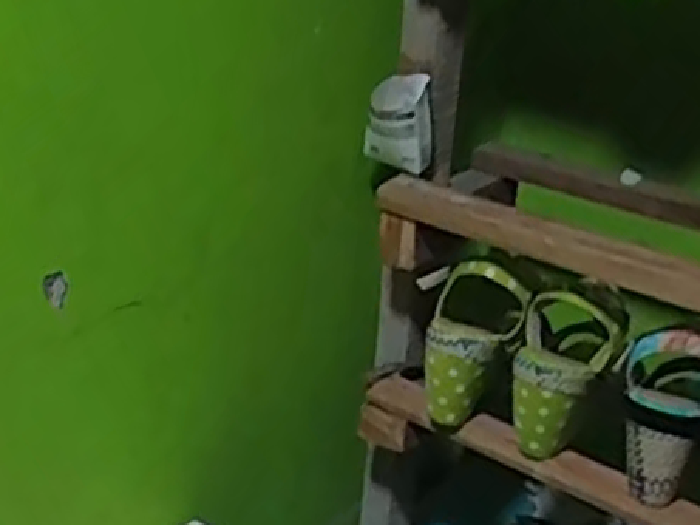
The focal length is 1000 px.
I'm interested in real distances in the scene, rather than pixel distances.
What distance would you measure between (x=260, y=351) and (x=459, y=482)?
0.378m

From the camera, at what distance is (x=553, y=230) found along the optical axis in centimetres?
78.1

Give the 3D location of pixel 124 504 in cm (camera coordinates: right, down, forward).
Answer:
(-18.2, 19.5, 80.9)

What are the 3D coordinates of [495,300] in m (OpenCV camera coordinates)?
(0.126, 0.033, 0.871)

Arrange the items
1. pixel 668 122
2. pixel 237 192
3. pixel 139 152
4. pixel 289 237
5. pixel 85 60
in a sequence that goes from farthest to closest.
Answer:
pixel 668 122 → pixel 289 237 → pixel 237 192 → pixel 139 152 → pixel 85 60

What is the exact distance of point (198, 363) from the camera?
857mm

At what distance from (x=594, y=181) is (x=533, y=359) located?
9.19 inches

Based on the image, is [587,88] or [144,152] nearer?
[144,152]

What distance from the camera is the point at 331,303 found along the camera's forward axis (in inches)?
39.75

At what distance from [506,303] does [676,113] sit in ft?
1.567

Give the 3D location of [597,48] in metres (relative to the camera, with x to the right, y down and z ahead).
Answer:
(0.301, -0.261, 1.219)

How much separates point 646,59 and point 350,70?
448 millimetres

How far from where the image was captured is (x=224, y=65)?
0.784m

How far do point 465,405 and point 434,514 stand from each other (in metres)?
0.346

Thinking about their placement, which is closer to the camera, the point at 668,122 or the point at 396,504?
the point at 396,504

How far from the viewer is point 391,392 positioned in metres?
0.920

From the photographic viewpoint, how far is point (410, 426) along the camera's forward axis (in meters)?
0.932

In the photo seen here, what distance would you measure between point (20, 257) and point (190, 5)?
0.218 m

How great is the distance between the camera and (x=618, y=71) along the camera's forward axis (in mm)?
1219

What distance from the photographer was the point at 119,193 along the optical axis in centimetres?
72.3

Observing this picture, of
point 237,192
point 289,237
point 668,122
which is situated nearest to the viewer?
point 237,192

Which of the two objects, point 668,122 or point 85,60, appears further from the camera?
point 668,122

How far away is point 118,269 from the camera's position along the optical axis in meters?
0.747
